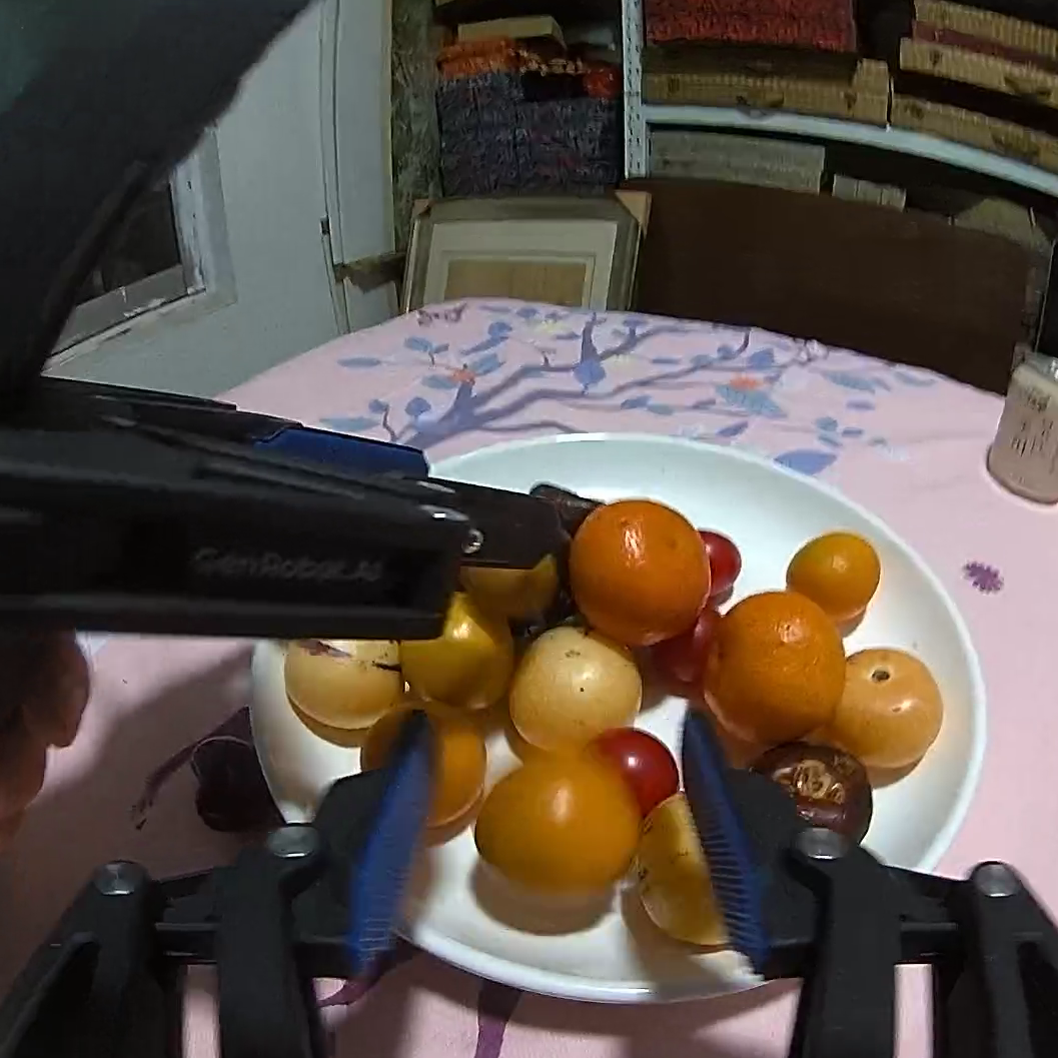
Compared to the large orange @ (637, 562), which way vertically is the red tomato @ (648, 765) in the image, down or up?

Down.

As the camera sees it, how much left or right, up or down, and forward or back does the large orange @ (637, 562) need to travel to get to the white plate @ (609, 955)?

Left 1.0cm, down 9.8cm, back 4.8cm.

Does the large orange @ (637, 562) measure narrower than 2cm?

Nope.

